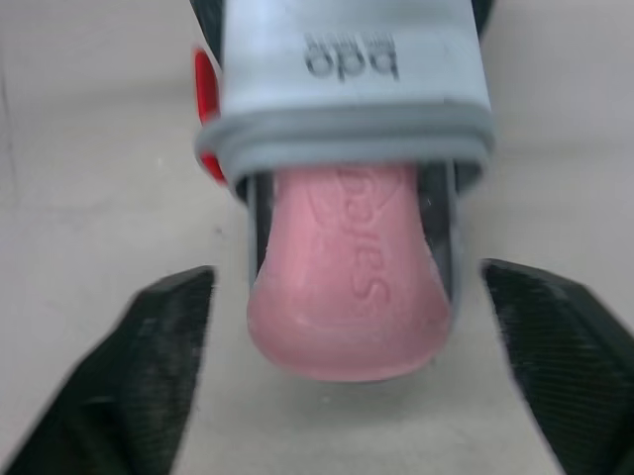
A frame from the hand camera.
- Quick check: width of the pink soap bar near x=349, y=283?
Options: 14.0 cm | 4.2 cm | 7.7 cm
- 4.2 cm
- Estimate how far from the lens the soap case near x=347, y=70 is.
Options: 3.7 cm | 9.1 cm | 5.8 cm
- 9.1 cm
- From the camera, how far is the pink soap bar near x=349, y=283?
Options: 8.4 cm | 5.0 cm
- 8.4 cm
